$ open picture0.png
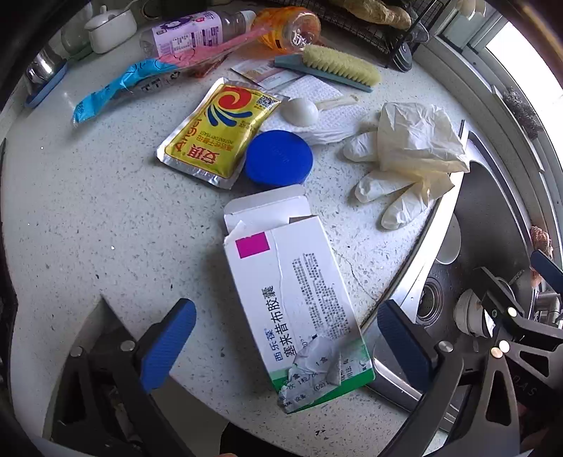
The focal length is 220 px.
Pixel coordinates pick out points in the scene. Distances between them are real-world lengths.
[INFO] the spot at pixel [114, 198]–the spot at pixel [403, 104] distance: 25 centimeters.
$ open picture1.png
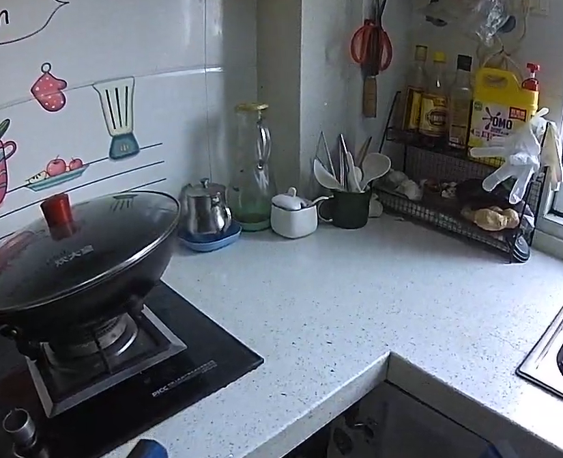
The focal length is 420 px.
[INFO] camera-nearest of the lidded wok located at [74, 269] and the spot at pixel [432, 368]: The lidded wok located at [74, 269].
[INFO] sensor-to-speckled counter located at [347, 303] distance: 63 centimeters.
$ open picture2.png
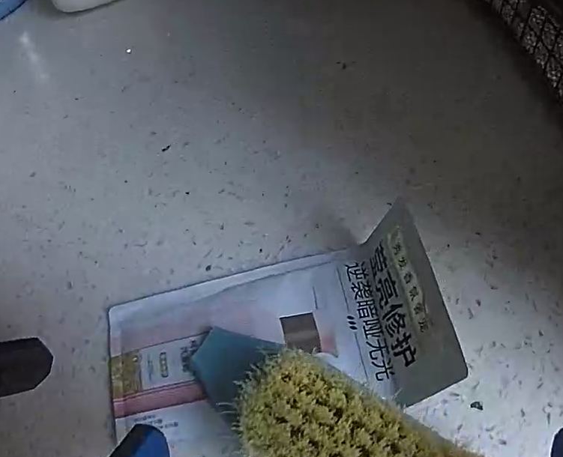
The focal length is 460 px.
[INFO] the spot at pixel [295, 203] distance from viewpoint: 18 centimeters.
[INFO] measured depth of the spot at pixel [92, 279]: 17 centimeters.
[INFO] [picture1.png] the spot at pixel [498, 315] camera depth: 59 centimeters.
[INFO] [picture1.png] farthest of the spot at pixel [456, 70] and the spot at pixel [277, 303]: The spot at pixel [456, 70].
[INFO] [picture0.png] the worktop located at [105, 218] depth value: 12 centimeters.
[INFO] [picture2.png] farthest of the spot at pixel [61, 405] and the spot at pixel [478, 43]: The spot at pixel [478, 43].
